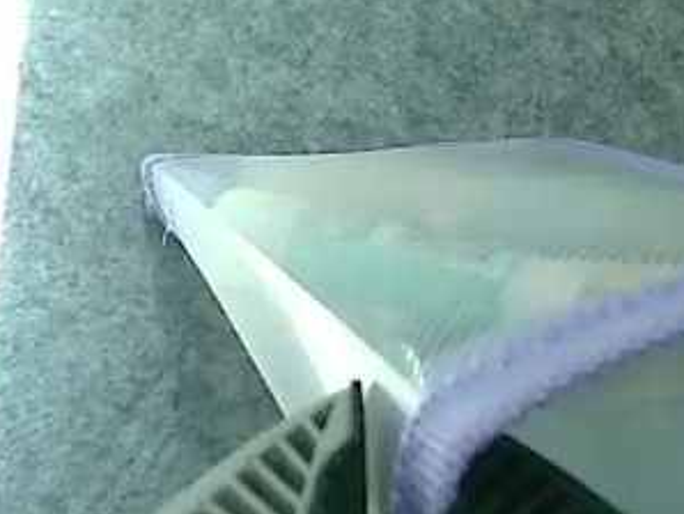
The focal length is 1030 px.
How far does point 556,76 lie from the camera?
33.6 centimetres

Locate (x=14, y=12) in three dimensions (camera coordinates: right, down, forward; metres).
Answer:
(-0.090, -0.068, 0.300)

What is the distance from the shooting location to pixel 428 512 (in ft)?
0.334

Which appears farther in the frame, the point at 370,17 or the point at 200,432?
the point at 370,17

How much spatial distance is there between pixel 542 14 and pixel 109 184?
15.2cm

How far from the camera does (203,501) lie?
0.108 m

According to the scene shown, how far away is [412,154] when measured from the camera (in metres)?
0.312

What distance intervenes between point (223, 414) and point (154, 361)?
23 mm

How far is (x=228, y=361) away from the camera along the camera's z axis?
0.938 ft

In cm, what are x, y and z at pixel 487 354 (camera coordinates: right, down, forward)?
(1.4, 0.9, 9.6)

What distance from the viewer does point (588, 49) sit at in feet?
1.122

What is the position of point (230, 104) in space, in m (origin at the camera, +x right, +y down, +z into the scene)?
(-0.032, -0.045, 0.307)

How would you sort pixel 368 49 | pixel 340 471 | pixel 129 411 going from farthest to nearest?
pixel 368 49
pixel 129 411
pixel 340 471

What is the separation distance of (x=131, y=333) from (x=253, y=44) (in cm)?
9.4

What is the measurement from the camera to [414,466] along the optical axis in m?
0.101

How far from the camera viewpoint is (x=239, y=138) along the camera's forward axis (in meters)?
0.304

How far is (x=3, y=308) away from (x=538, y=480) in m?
0.201

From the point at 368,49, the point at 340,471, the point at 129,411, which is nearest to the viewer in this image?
the point at 340,471

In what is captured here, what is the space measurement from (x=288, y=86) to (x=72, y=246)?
0.078 meters

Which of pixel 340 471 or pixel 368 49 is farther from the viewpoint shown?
pixel 368 49

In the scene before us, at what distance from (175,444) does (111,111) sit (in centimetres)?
9.4

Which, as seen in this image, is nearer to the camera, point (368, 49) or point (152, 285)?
point (152, 285)

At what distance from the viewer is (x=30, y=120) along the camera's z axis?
0.292 m
